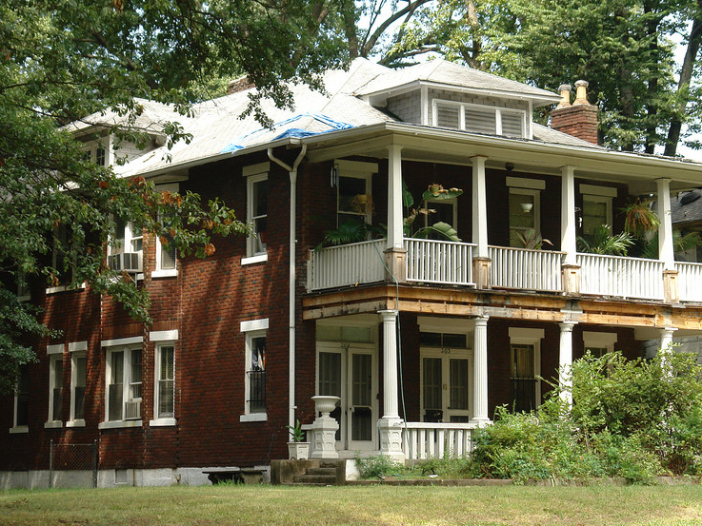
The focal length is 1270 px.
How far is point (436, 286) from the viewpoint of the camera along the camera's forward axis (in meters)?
24.0

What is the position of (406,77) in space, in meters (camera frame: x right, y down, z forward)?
(1.20, -4.02, 27.55)

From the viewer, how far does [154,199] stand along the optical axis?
15.7 m

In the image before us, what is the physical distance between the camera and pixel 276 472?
2317 centimetres

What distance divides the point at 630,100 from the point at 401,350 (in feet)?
51.5

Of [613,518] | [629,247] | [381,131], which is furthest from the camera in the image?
[629,247]

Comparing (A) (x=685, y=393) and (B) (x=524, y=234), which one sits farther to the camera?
(B) (x=524, y=234)

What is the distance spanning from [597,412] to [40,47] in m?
11.4

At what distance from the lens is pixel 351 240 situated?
24.8m

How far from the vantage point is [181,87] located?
58.4 ft

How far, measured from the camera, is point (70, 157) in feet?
50.7

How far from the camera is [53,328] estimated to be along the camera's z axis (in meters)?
29.8

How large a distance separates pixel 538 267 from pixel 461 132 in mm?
3171

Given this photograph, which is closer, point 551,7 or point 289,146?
point 289,146

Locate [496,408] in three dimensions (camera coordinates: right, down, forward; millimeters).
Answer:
(2828, 2828, 24633)

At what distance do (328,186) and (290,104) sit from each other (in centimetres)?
780

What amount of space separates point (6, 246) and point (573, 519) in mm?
8014

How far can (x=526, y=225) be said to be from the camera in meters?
27.7

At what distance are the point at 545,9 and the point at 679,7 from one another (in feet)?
15.1

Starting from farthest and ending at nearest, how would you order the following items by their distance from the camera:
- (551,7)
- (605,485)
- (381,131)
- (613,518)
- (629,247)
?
(551,7) > (629,247) > (381,131) > (605,485) > (613,518)

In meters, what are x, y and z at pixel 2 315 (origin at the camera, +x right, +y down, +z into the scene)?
(-7.52, 1.13, 27.45)

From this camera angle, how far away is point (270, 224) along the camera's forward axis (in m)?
25.6

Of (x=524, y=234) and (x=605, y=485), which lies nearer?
(x=605, y=485)
